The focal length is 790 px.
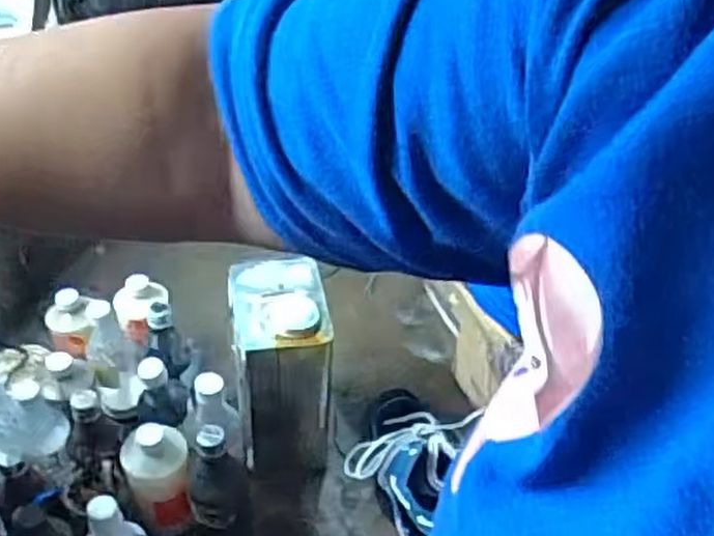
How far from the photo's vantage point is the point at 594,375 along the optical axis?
0.589 ft

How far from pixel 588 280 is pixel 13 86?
0.222 metres

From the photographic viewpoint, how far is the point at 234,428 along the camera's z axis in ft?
3.036

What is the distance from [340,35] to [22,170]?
13.6 centimetres

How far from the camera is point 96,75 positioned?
29.1cm

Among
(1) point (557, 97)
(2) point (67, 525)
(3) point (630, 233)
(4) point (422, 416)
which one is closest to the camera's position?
(3) point (630, 233)

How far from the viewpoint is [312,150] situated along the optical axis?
0.267m

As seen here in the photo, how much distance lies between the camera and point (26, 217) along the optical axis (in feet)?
1.077

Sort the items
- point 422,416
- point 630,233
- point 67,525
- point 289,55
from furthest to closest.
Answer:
point 422,416 > point 67,525 > point 289,55 > point 630,233

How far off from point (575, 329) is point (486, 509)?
0.169 ft

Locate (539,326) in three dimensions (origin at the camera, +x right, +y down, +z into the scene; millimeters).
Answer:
(40, 14, 188)

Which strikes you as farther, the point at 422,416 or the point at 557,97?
the point at 422,416

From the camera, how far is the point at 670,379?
0.183m

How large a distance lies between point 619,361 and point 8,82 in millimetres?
236

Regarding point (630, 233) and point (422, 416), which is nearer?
point (630, 233)

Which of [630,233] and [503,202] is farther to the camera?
[503,202]

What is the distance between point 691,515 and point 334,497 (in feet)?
2.736

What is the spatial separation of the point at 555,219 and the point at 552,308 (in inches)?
0.78

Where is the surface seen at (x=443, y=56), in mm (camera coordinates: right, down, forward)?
(21, -57, 222)

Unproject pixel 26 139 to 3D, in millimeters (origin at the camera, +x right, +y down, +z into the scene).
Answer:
(-128, -50, 290)

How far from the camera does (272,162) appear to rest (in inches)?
10.99

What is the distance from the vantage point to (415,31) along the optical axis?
23.1 cm

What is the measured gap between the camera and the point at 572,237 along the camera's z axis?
0.591 ft
